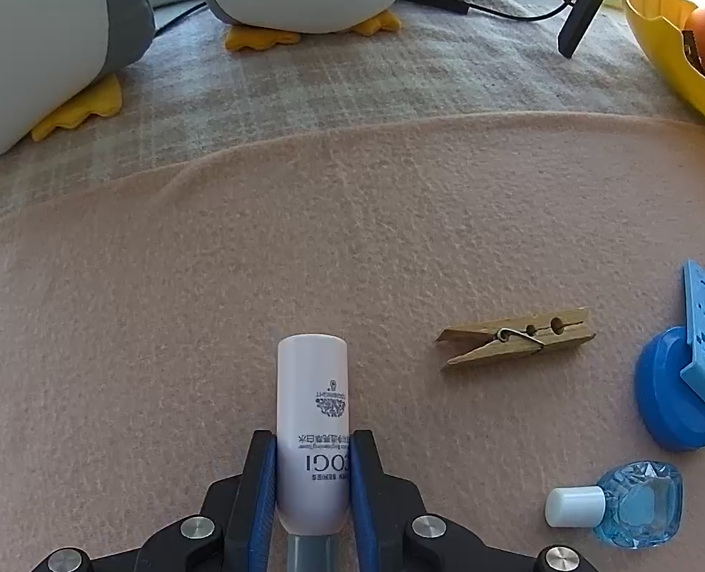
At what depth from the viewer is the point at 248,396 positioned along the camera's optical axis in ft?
0.428

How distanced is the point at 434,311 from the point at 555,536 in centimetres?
8.8

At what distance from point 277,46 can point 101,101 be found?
101 mm

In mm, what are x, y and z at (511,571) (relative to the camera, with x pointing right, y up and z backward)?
(32, -53, -67)

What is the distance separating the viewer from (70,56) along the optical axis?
0.162 meters

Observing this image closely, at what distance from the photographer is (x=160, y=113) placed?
192 millimetres

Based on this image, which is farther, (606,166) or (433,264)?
(606,166)

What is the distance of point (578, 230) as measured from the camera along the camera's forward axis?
17.2 cm

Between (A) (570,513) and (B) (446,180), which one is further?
(B) (446,180)

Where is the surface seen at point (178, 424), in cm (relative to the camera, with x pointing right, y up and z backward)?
(-5.4, -4.3, -12.4)

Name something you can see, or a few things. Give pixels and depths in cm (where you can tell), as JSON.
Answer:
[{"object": "white bottle", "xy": [311, 419], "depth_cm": 10.9}, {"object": "small blue glass bottle", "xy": [624, 503]}, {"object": "blue lid", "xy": [671, 391], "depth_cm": 12.7}, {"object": "pink blanket", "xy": [106, 320], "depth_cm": 13.8}, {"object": "wooden clothespin", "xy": [518, 339], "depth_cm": 13.4}]

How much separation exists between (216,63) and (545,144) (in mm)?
178

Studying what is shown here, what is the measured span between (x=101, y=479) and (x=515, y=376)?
0.141m

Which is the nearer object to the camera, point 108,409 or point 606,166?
point 108,409

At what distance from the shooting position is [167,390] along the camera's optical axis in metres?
0.129

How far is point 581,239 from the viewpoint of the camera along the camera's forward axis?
170 mm

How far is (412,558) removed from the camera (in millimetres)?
70

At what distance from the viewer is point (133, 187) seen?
0.167 metres
